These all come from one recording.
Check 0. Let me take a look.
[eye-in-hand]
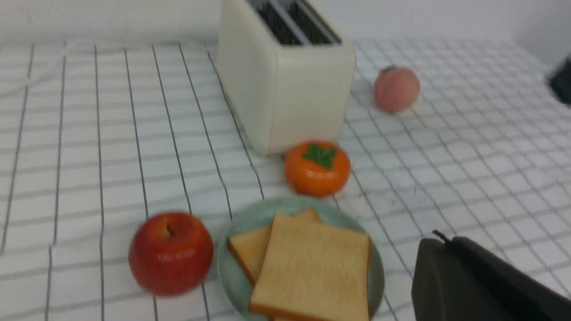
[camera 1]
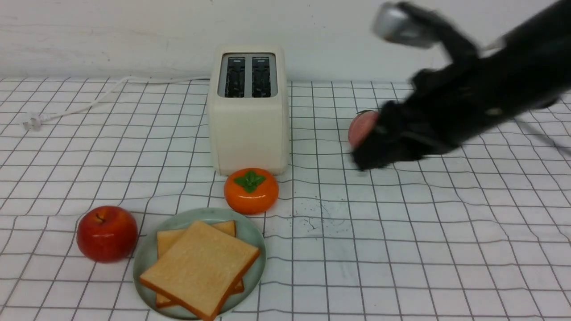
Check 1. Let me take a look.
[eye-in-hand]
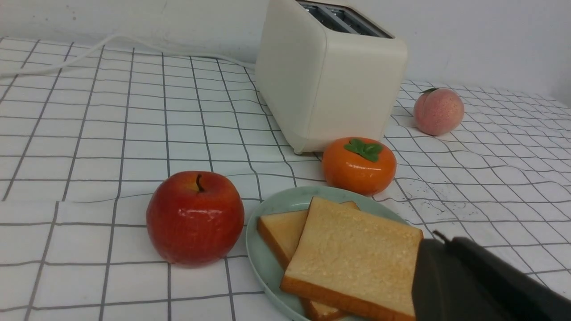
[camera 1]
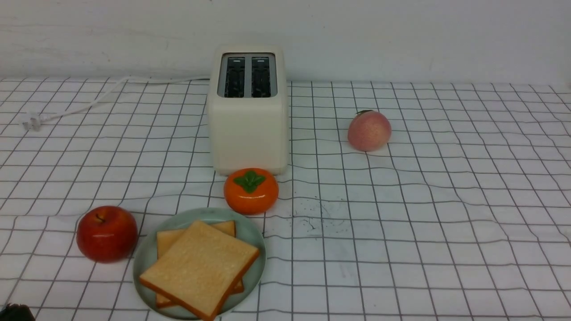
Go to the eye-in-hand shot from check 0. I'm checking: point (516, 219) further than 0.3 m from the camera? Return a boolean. True
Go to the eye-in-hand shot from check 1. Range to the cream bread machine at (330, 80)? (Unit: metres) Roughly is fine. 0.45
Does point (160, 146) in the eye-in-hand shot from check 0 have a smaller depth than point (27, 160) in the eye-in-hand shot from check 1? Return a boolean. False
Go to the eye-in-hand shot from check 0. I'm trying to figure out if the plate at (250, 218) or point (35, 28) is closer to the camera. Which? plate at (250, 218)
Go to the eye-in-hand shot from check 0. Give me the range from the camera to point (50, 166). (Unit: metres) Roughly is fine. 0.51
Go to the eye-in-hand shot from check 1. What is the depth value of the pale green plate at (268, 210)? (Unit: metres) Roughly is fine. 0.41
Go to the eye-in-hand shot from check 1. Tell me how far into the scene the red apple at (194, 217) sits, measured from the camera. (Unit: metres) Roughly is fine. 0.31
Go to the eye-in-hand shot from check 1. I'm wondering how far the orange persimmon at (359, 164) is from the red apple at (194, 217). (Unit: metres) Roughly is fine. 0.21
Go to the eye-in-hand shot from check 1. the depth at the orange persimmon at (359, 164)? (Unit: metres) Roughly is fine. 0.45
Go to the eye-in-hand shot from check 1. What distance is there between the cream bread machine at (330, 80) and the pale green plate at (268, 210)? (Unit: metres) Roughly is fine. 0.16
